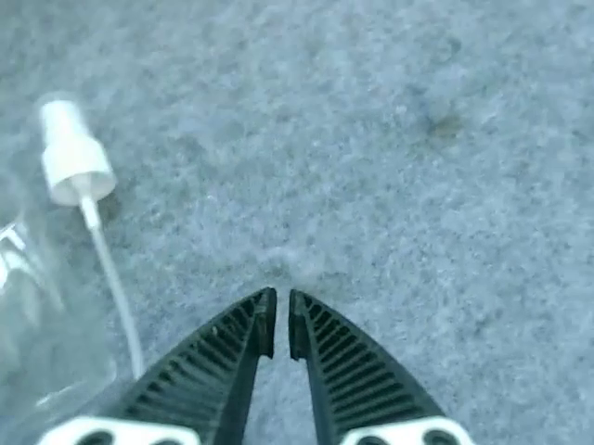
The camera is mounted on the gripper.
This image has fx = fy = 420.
In three-dimensional space, how far apart are the surface at x=303, y=407 and the surface at x=192, y=209? Measure in m. Round it. Number only. Answer: 0.09
Give me the depth of the surface at x=303, y=407. Measure in m. Round it. Number only. Answer: 0.15
What is the distance between the camera and the surface at x=508, y=335? Measure in m. Round it. Number only. Answer: 0.15
